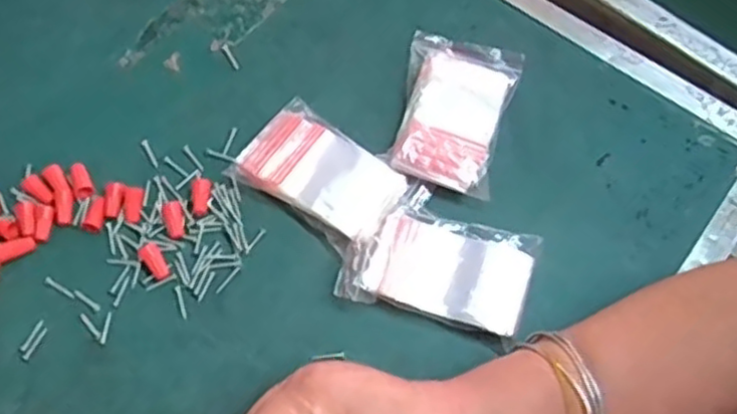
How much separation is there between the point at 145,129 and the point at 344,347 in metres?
0.20

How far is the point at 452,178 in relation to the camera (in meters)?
0.44

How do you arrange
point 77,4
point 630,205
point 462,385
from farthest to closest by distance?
point 77,4 > point 630,205 > point 462,385

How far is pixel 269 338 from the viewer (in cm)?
41.7

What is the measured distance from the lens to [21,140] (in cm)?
47.7

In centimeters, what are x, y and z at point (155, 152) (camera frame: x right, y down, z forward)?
(-14.3, -3.7, 46.9)

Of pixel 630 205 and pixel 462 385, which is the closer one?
pixel 462 385

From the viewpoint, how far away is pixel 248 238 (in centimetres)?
44.2

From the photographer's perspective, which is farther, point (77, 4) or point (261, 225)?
point (77, 4)

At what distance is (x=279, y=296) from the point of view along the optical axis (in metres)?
0.42

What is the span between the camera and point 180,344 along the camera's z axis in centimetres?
41.7

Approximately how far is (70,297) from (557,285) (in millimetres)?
302

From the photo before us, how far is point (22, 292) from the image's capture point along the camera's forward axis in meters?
0.43

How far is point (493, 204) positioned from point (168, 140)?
220 millimetres

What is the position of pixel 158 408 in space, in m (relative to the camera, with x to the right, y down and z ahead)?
(-0.121, 0.116, 0.403)

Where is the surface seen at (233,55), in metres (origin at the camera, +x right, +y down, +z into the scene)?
(-0.096, -0.108, 0.499)

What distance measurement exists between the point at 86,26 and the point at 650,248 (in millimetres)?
422

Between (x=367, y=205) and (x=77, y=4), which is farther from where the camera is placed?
(x=77, y=4)

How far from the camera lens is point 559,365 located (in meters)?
0.35

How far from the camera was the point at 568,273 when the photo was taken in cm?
44.2

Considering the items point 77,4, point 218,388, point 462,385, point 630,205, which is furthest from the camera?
point 77,4

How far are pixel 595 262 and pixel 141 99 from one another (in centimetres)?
32.4

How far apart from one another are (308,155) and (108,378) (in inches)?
7.05
